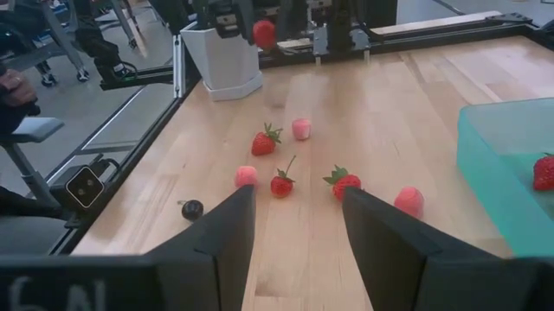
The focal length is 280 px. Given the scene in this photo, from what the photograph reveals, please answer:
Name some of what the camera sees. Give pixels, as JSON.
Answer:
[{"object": "loose fruits", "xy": [343, 180]}]

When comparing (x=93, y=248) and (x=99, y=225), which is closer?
(x=93, y=248)

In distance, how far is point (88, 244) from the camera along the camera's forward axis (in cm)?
33.5

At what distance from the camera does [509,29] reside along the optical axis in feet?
1.884

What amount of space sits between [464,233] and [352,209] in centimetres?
23.4

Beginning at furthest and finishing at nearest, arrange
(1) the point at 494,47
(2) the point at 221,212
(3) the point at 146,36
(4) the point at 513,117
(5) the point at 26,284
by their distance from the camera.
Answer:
(3) the point at 146,36
(1) the point at 494,47
(4) the point at 513,117
(2) the point at 221,212
(5) the point at 26,284

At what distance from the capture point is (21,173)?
91.6cm

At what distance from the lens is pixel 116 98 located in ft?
10.756

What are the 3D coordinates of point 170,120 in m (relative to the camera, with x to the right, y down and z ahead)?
(-0.212, -0.069, 0.562)

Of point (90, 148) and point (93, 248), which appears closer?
point (93, 248)

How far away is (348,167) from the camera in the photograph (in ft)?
1.190

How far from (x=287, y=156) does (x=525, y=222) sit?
26.3 centimetres

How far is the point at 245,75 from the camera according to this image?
566 mm

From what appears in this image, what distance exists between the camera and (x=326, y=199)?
32.7 cm

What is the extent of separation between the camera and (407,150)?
14.45 inches

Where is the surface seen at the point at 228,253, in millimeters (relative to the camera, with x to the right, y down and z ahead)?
(-11, 23, 66)

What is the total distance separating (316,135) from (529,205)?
10.46 inches

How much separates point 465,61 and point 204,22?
0.499 m
